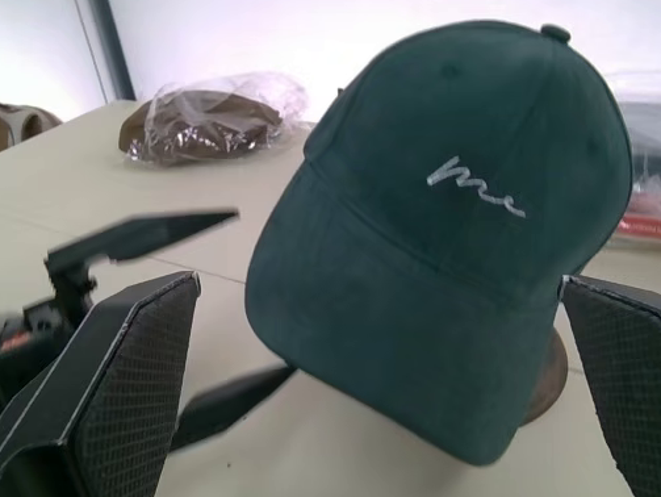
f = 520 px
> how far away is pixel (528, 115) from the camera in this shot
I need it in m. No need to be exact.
Estimated at 0.21m.
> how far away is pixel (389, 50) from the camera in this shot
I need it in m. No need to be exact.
Estimated at 0.24m.
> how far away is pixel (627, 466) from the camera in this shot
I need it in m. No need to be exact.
Estimated at 0.08m.
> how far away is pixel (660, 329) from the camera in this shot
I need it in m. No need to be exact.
Estimated at 0.08m.
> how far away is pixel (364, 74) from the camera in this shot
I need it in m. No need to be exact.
Estimated at 0.24m.
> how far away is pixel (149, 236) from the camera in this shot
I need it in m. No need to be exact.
Estimated at 0.22m.
